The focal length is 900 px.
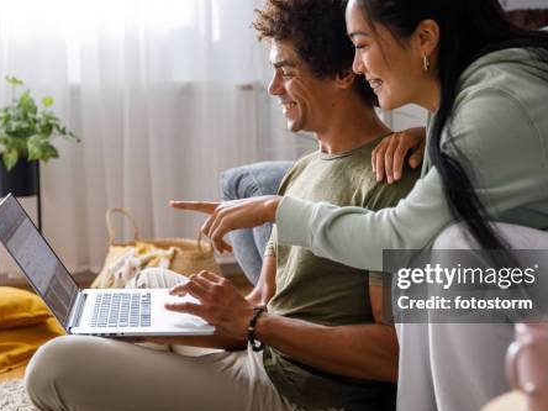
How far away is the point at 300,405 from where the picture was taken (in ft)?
4.83

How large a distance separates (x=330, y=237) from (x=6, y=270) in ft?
8.46

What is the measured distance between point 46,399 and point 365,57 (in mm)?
742

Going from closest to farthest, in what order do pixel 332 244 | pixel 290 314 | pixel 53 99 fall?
pixel 332 244 → pixel 290 314 → pixel 53 99

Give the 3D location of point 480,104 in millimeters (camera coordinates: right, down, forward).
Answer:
(276, -135, 1186)

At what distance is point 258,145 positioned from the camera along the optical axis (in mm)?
3793

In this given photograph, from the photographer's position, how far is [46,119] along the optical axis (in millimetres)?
3323

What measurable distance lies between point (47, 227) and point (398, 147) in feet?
8.05

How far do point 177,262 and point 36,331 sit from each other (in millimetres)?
507

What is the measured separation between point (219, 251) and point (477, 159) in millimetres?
534

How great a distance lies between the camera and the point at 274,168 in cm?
244

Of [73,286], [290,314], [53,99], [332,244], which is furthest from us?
[53,99]

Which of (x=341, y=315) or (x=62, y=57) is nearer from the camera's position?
(x=341, y=315)

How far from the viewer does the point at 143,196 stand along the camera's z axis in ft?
12.0

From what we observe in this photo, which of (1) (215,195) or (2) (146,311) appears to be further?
(1) (215,195)

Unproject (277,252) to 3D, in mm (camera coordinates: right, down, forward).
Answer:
(6, 86, 1649)

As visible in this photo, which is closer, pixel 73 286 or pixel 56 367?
pixel 56 367

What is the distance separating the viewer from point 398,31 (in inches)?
51.7

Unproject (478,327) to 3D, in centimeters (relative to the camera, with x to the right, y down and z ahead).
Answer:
(27, 16, 118)

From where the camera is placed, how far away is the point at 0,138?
322 centimetres

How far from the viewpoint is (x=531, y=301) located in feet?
4.02

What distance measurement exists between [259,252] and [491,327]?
1.23m

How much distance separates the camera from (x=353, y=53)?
1597 millimetres
